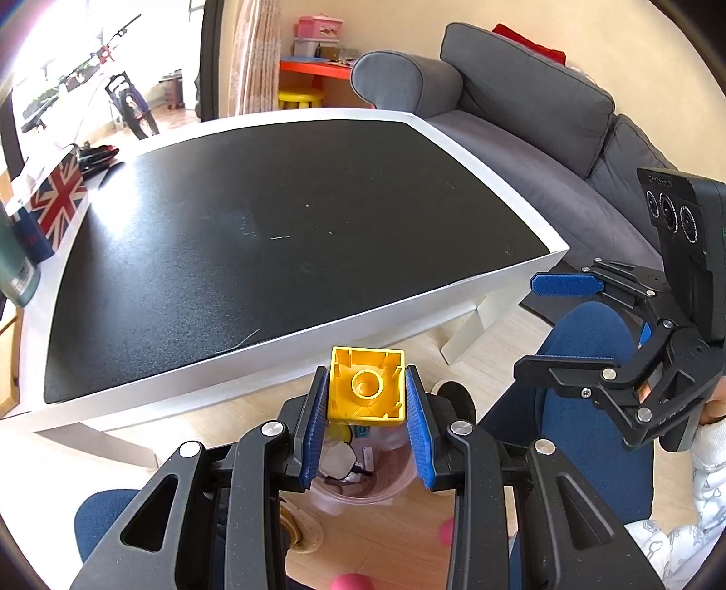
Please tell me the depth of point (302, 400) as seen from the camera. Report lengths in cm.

9.7

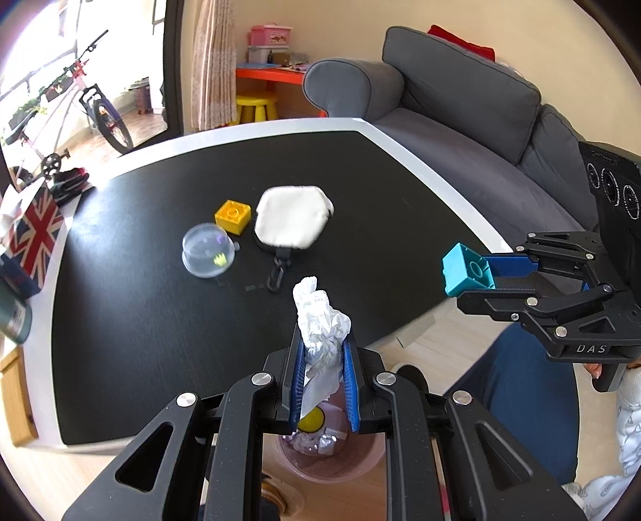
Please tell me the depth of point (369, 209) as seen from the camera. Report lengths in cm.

34.5

